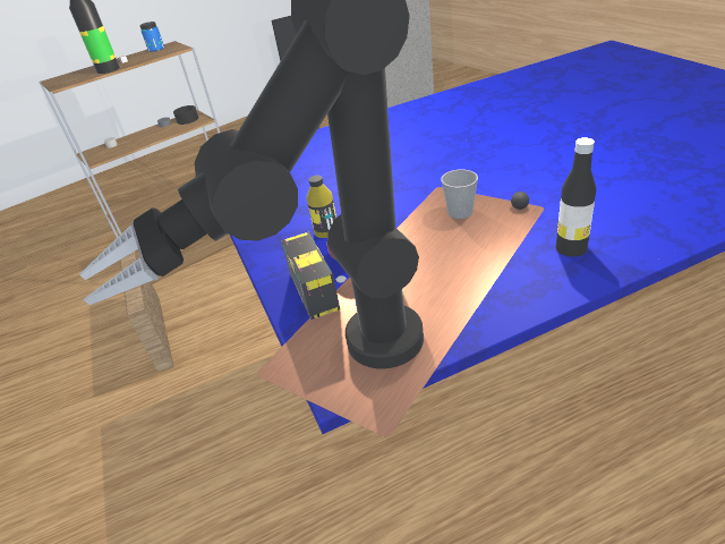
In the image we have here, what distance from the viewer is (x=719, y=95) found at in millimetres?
1539

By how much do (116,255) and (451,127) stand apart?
3.831ft

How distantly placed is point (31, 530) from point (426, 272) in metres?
1.486

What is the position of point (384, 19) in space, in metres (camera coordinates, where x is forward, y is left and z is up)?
(0.594, -0.024, 0.277)

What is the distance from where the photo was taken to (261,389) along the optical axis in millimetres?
1960

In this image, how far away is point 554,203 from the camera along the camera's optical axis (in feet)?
4.007

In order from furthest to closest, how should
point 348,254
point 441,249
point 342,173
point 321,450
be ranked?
point 321,450 → point 441,249 → point 348,254 → point 342,173

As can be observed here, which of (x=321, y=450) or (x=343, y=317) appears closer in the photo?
(x=343, y=317)

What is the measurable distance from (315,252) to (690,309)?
161.4cm

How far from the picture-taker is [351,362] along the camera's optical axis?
0.923 metres

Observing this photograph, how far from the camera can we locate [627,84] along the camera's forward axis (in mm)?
1688

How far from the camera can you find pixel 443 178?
1.207 metres

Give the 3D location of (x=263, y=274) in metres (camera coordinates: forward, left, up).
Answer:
(1.156, 0.212, -0.006)

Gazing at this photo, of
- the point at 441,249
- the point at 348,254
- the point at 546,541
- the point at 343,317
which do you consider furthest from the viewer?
the point at 546,541

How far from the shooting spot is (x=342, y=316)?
1.017m

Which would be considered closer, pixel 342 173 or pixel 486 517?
pixel 342 173

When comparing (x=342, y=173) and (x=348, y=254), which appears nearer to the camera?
(x=342, y=173)

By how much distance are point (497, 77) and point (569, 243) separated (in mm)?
1041

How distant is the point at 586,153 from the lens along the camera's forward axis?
3.100 feet

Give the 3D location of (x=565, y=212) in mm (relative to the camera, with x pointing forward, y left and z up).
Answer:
(1017, -383, 112)

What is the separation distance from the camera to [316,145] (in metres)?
1.638

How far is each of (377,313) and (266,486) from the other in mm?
1036

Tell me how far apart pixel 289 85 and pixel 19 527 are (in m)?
1.733
